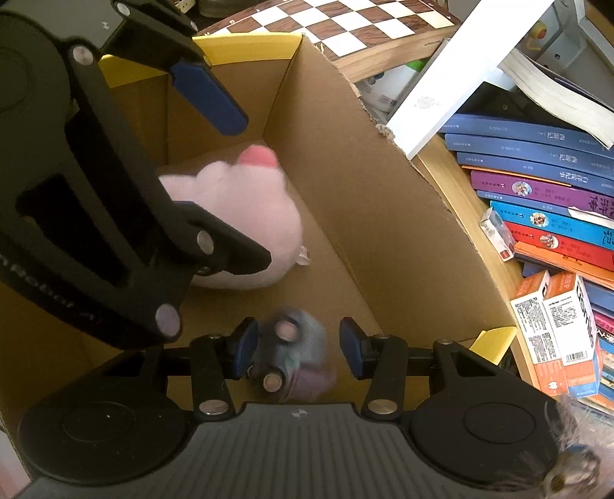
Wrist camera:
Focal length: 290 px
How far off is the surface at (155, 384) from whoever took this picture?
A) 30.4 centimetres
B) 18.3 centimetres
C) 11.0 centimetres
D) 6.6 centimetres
D) 6.6 centimetres
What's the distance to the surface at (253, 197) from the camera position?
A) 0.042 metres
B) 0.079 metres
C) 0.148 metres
C) 0.148 metres
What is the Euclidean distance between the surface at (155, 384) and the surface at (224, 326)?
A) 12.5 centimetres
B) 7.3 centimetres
A) 12.5 centimetres
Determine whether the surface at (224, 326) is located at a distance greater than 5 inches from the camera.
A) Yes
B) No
A) Yes
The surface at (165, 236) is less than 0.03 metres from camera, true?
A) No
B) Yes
A) No
